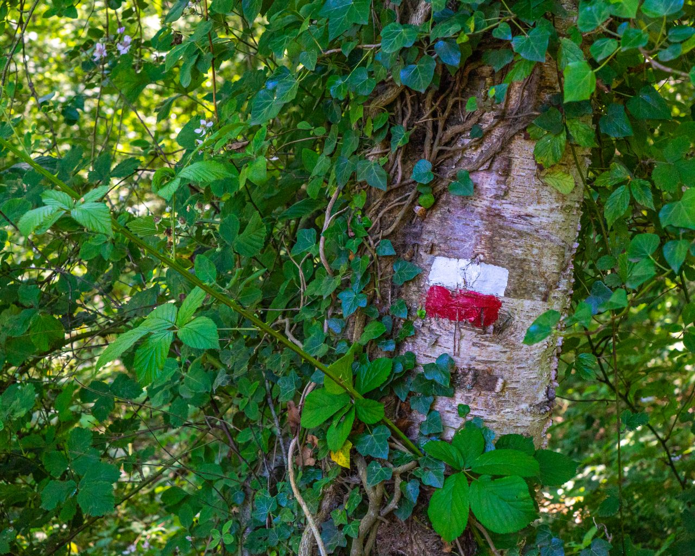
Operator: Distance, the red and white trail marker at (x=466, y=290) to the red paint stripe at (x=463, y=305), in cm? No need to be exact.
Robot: Looks like 2 cm.
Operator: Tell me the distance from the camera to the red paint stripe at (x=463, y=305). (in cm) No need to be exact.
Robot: It's roughly 100 cm from the lens.
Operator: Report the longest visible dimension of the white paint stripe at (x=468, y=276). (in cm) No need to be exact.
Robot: Estimated 10 cm.
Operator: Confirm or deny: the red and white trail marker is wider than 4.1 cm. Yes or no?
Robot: yes
